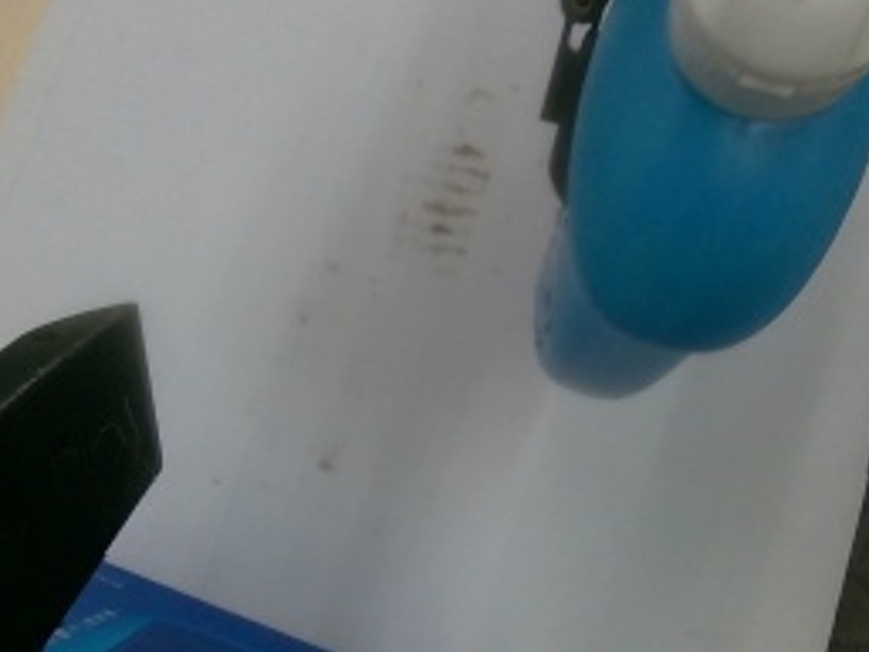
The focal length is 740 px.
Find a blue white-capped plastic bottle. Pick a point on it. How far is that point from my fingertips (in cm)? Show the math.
Where the fingertips would meet: pixel (506, 346), depth: about 11.2 cm
Blue white-capped plastic bottle: pixel (759, 8), depth: about 10.2 cm
Forward = object depth - fingertip depth = 10.2 - 11.2 = -1.0 cm
Right of the fingertips: about 3.5 cm
Down from the fingertips: about -4.8 cm
Straight-line distance = sqrt(forward^2 + right^2 + down^2) = sqrt((-1.0)^2 + 3.5^2 + (-4.8)^2) = 6.0 cm
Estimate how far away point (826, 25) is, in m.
0.10
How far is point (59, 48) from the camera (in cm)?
42.3
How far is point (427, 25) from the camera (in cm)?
41.0
